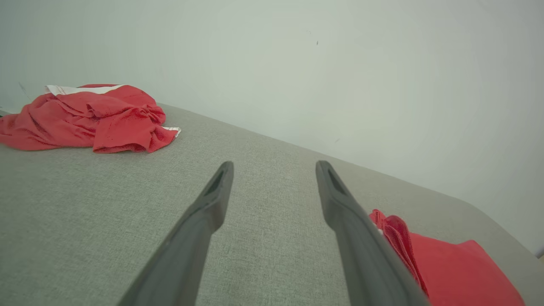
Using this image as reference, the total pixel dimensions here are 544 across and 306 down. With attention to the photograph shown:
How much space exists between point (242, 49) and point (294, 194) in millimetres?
473

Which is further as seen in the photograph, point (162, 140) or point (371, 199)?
point (371, 199)

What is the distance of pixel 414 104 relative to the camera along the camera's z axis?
64.3 cm

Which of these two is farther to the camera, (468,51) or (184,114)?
(468,51)

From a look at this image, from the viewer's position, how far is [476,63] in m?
0.590

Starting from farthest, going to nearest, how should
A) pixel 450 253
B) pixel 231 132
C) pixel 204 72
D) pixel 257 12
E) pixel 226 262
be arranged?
pixel 204 72 > pixel 257 12 > pixel 231 132 > pixel 450 253 > pixel 226 262

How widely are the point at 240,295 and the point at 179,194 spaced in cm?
13.1

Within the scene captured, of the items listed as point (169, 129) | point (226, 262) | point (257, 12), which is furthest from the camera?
point (257, 12)

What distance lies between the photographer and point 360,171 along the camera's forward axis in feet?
1.605

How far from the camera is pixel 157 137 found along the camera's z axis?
1.056ft

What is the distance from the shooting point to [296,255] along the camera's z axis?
22.5 cm

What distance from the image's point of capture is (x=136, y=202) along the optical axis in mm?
218

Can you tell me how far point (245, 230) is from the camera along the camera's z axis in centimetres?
23.0

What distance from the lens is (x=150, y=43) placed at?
0.574m

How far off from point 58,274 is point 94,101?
23.6 centimetres

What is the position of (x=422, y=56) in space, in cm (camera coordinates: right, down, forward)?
(43.3, -30.7, 58.5)

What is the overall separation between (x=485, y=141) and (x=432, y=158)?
18.9 centimetres

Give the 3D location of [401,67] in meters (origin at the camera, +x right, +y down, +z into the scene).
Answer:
(0.378, -0.278, 0.598)

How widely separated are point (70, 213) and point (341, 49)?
0.663m

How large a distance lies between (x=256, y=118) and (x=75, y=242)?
554mm

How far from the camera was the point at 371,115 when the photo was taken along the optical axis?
0.659 metres

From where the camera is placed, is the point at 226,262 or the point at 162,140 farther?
the point at 162,140

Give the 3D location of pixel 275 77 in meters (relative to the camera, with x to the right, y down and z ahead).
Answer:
(0.005, -0.253, 0.613)
